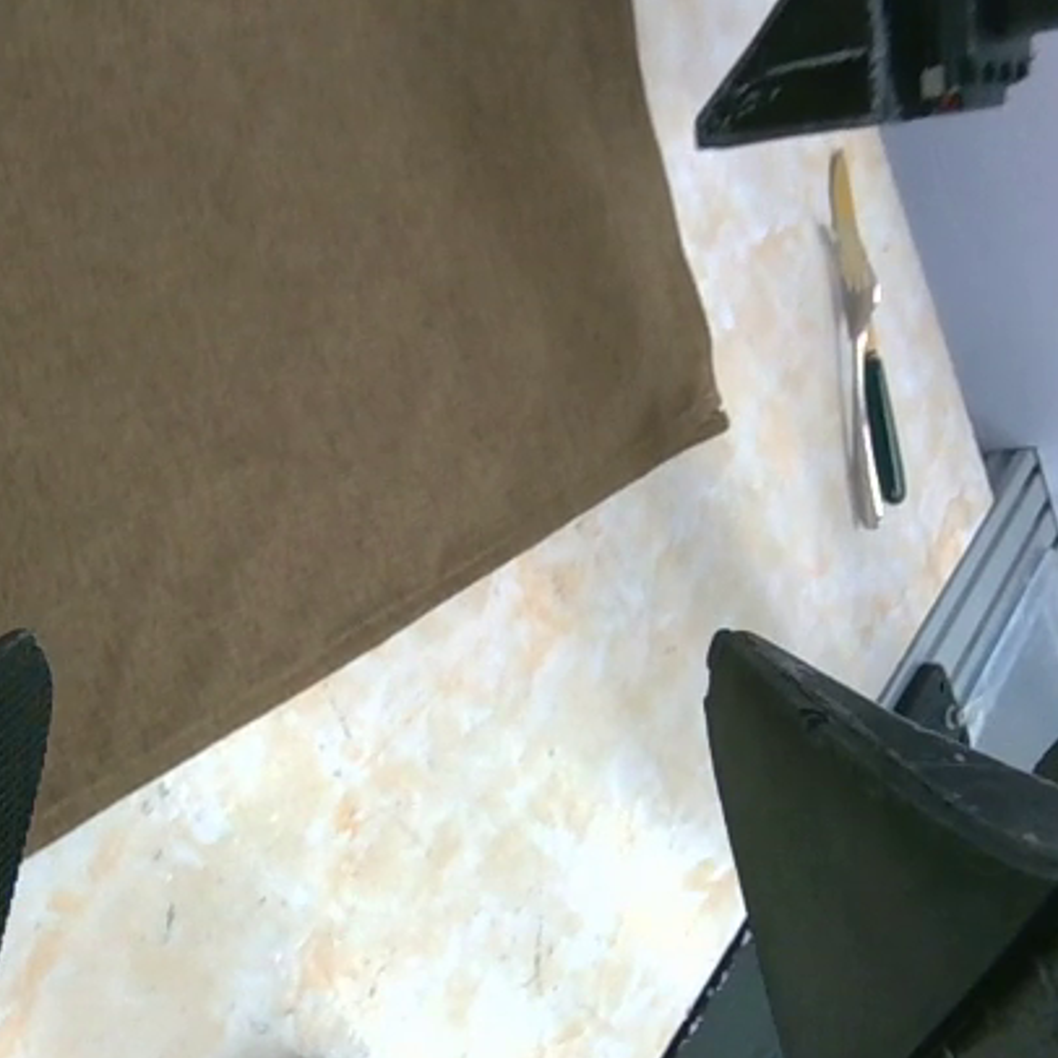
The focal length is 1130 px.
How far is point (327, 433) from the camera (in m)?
0.387
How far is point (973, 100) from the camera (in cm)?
38.5
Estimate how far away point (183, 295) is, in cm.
35.3
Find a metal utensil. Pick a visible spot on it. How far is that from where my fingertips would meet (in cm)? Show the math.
Where the fingertips would meet: pixel (378, 662), depth ≈ 14.9 cm
Metal utensil: pixel (876, 449), depth ≈ 62.3 cm
Forward = object depth − fingertip depth = 62.3 − 14.9 = 47.4 cm
Right of the fingertips ≈ 27.7 cm
Down from the fingertips ≈ -5.6 cm
Straight-line distance = √(forward² + right² + down²) = √(47.4² + 27.7² + (-5.6)²) = 55.2 cm
